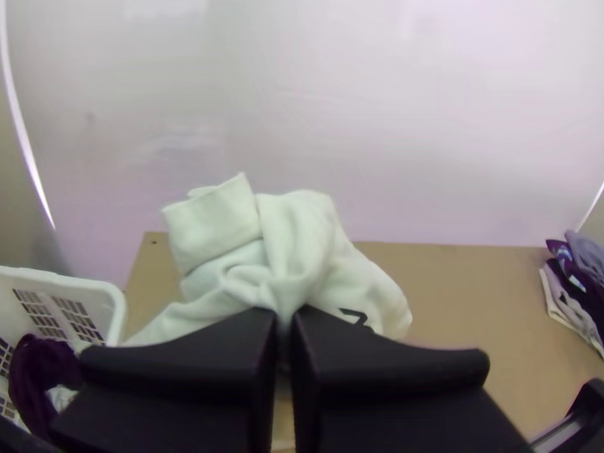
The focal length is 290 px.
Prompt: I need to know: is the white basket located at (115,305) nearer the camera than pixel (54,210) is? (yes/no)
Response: yes

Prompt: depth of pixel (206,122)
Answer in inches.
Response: Somewhere near 18.9 in.

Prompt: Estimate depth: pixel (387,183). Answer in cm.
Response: I'd say 60.4 cm.

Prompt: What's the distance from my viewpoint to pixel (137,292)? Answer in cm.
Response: About 37.7 cm from the camera.

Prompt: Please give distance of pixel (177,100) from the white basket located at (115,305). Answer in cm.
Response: 35.9 cm

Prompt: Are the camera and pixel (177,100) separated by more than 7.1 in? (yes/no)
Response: yes

